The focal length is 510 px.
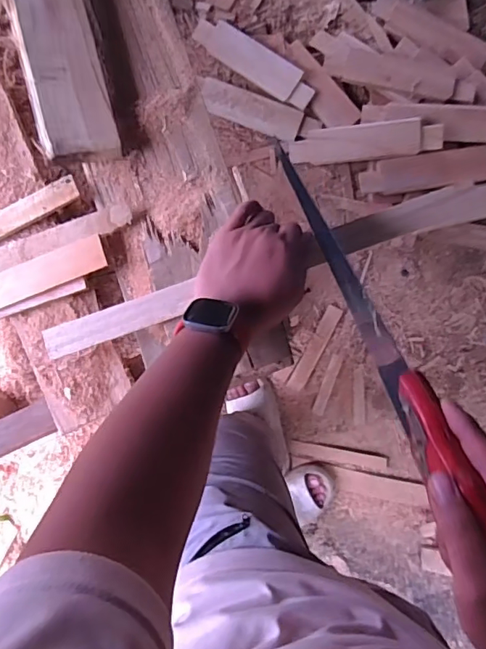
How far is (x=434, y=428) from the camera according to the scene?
34.3 cm

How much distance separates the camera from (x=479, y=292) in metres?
1.213

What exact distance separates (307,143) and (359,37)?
293 mm

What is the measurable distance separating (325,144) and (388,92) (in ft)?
0.609

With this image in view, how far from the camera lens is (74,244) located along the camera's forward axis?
54.2 cm

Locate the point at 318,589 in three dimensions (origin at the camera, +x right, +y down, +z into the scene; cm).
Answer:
(7.5, 26.3, 50.6)

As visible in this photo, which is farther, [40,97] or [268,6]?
[268,6]

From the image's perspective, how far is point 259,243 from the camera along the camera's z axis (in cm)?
49.3

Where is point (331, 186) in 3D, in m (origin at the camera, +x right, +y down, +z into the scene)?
(0.218, -0.341, 1.256)

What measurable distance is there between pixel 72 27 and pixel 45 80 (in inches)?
2.76

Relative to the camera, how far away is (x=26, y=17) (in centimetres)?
54.0

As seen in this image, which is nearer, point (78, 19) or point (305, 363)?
point (78, 19)

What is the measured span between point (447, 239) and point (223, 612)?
3.263 ft

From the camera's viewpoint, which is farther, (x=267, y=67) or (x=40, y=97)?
(x=267, y=67)

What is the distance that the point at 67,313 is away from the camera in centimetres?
56.6

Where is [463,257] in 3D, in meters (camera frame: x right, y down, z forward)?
(0.540, -0.164, 1.244)

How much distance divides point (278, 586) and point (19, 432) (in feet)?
1.087

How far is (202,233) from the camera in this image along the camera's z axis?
1.784 feet

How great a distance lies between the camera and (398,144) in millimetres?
1188

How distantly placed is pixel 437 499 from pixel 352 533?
1.017m

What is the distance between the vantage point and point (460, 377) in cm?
123.5
